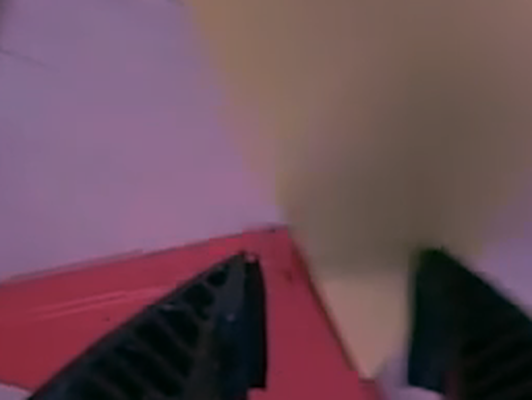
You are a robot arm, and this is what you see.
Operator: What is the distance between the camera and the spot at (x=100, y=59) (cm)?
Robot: 12.5 cm
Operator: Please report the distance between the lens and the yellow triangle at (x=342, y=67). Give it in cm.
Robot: 11.7 cm
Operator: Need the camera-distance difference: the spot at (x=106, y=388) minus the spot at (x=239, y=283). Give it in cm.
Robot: -2.1 cm
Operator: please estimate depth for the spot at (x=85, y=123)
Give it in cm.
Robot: 13.3 cm
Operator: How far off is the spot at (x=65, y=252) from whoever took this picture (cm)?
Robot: 15.1 cm
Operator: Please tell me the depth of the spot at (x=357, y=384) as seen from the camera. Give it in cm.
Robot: 15.9 cm
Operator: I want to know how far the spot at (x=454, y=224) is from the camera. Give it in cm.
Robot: 13.3 cm
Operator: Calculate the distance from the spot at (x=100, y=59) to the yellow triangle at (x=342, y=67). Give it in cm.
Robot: 3.2 cm
